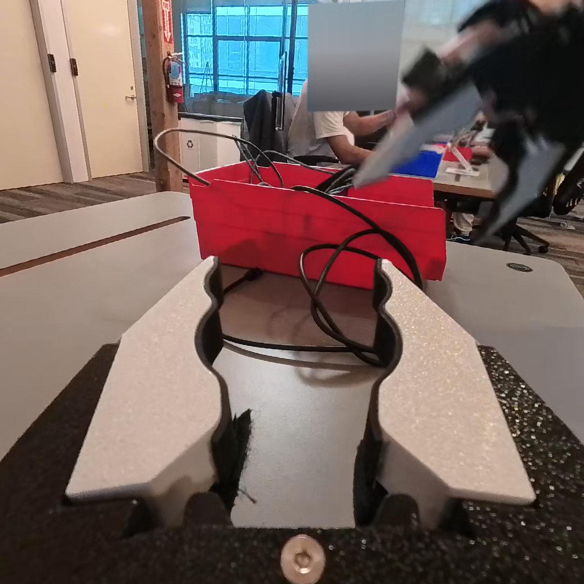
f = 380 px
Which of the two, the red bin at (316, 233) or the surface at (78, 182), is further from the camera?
The surface at (78, 182).
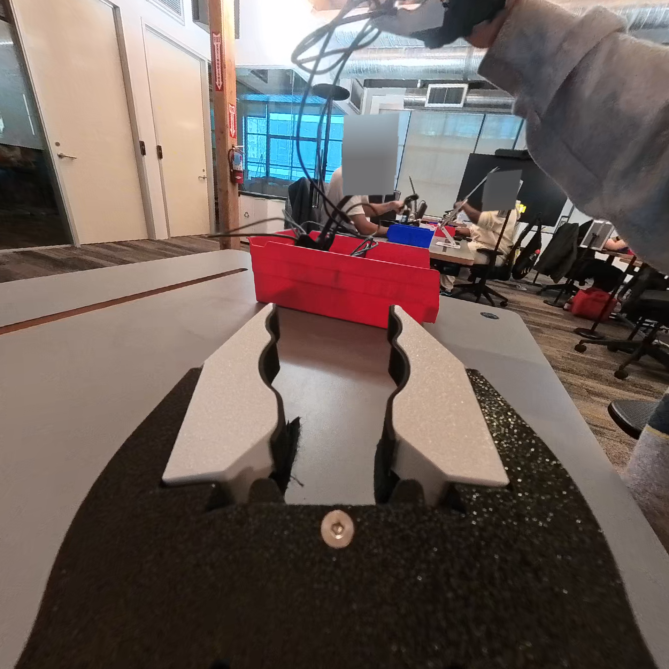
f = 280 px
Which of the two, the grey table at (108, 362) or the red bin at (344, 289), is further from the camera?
The red bin.
